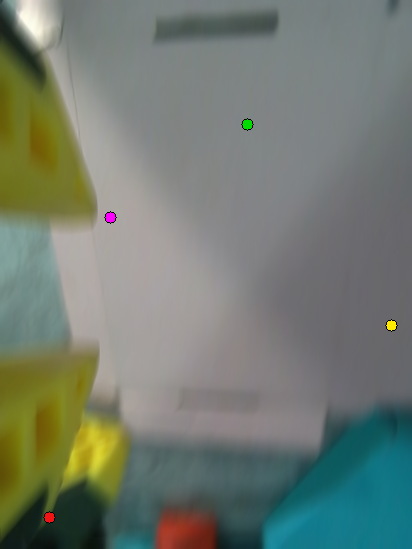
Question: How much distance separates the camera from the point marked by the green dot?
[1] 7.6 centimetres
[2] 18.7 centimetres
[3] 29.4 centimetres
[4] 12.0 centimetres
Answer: [2] 18.7 centimetres

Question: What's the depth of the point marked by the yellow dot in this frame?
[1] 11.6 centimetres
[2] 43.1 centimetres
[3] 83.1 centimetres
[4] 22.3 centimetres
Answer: [4] 22.3 centimetres

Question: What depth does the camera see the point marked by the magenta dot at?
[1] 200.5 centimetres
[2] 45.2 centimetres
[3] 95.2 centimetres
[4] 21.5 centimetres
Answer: [4] 21.5 centimetres

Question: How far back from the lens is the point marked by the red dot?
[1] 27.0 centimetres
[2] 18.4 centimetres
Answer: [2] 18.4 centimetres

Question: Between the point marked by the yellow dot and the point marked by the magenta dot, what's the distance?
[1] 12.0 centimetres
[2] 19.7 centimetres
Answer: [2] 19.7 centimetres

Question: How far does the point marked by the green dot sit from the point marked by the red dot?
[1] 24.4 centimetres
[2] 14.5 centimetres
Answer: [1] 24.4 centimetres

